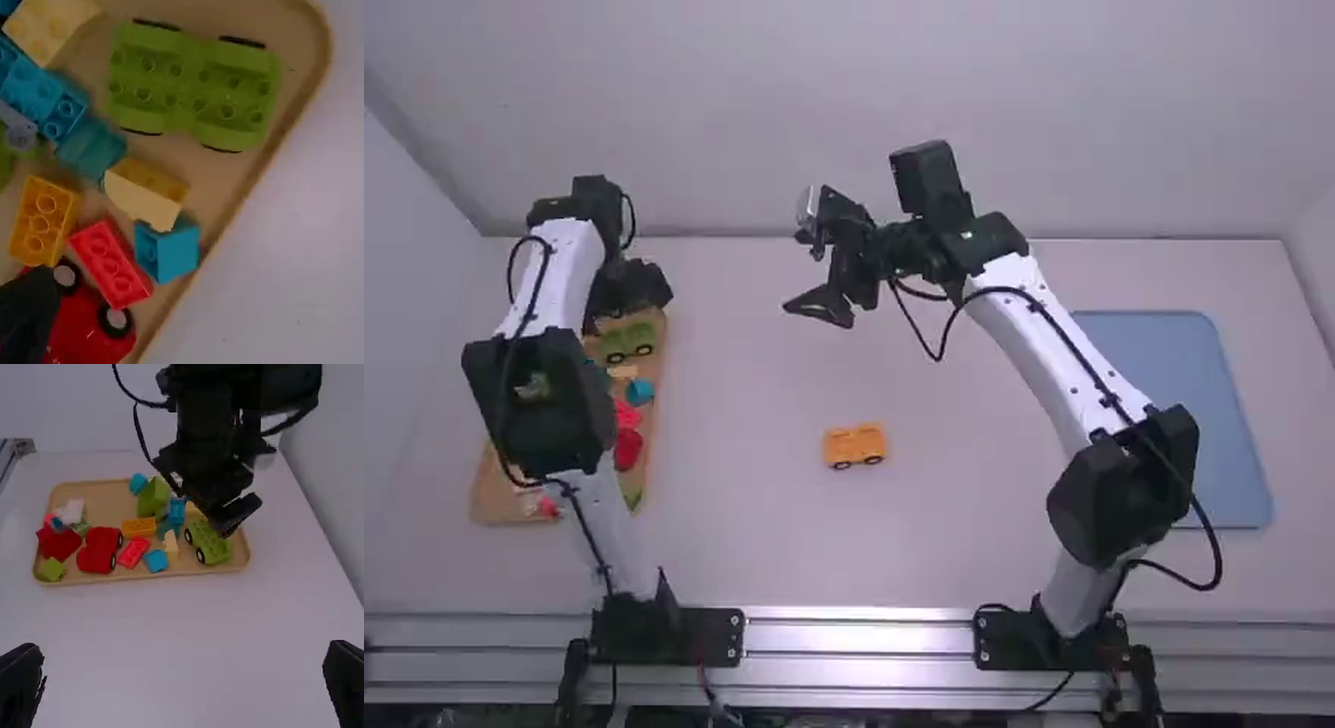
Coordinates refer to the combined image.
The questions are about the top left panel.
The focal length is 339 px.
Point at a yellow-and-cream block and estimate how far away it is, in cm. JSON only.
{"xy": [147, 192], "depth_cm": 19.3}
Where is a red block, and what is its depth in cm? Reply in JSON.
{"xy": [109, 261], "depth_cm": 23.1}
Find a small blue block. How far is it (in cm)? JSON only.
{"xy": [167, 250], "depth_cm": 20.7}
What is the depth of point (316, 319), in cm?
24.4
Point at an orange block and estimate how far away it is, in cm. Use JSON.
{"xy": [43, 221], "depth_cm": 21.7}
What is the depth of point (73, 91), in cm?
19.6
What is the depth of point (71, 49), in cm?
19.6
